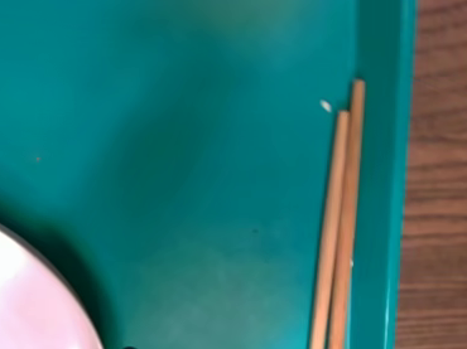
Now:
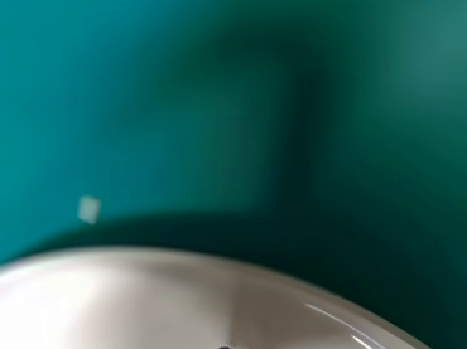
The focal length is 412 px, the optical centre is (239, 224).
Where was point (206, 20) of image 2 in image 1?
out of view
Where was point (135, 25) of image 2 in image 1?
out of view
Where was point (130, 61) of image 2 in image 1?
out of view
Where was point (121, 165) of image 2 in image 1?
out of view
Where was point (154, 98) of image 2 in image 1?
out of view
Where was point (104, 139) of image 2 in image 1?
out of view
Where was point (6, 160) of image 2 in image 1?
out of view
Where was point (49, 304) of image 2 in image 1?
out of view
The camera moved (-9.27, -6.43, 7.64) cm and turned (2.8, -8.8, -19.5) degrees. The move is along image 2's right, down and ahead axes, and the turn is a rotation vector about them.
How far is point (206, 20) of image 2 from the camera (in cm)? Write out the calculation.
Same point in image 1: out of view, so can't triangulate
Estimated depth ≈ 8.7 cm
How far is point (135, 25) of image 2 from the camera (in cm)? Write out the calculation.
Same point in image 1: out of view, so can't triangulate
Estimated depth ≈ 9.0 cm
